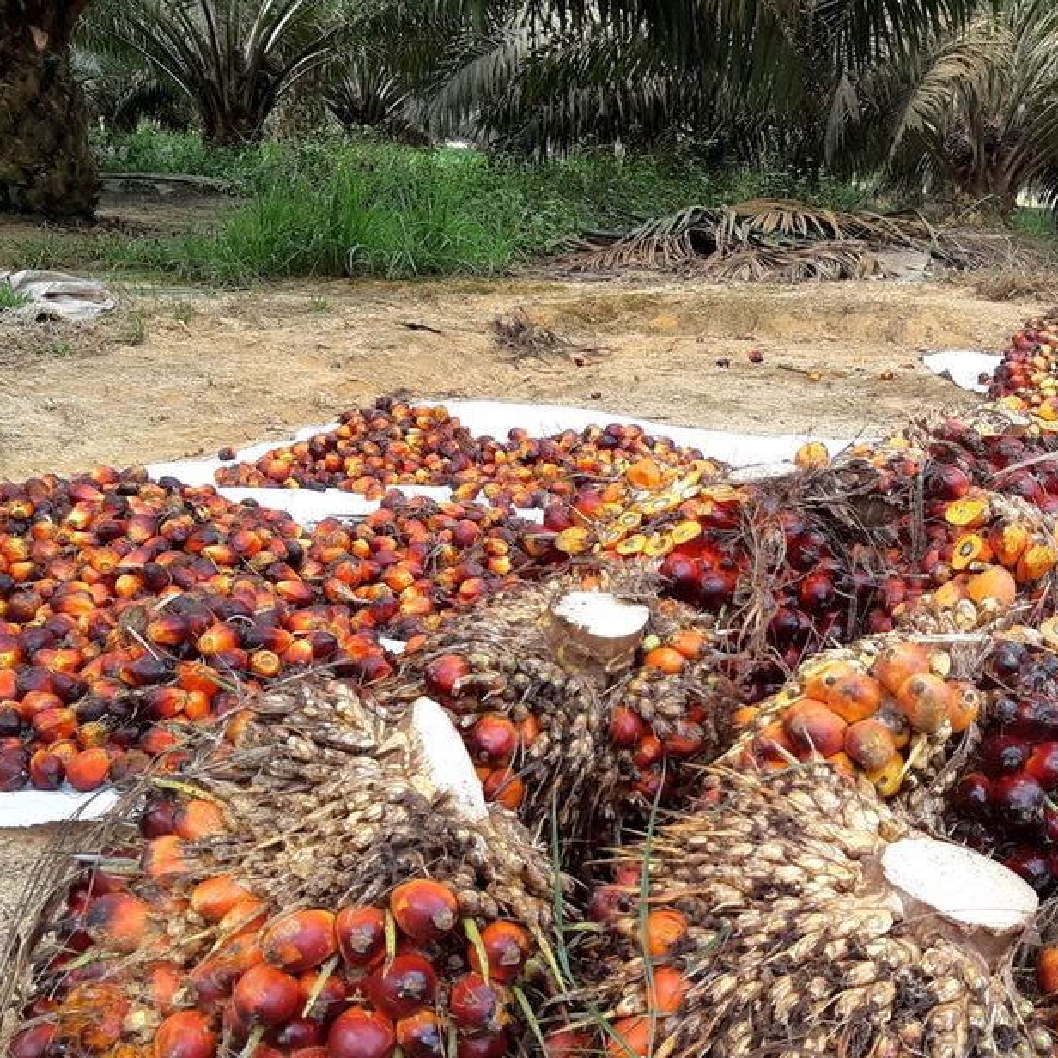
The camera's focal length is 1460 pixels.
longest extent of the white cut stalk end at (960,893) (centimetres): 9.2
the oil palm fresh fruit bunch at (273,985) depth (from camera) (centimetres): 78.2
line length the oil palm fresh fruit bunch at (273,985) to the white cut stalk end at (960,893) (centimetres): 37.4
